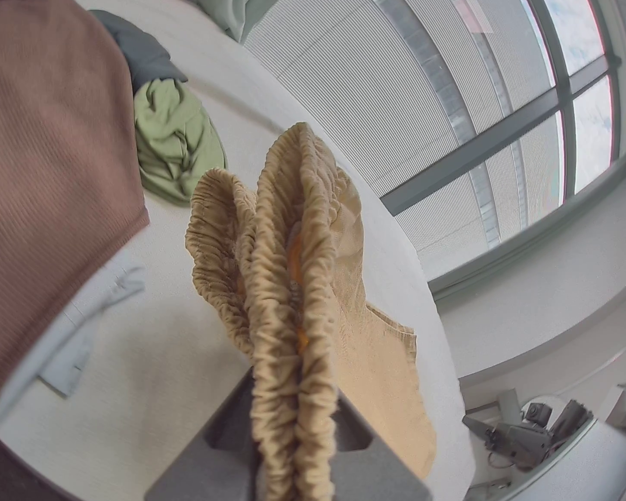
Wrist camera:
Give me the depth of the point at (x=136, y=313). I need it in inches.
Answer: 4.1
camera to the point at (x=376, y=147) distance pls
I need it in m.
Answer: 1.218
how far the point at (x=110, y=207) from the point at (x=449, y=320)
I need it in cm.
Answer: 222.5
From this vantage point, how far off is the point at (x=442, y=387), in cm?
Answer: 56.7
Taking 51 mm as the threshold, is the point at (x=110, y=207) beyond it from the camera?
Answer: yes
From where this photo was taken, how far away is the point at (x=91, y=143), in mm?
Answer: 87
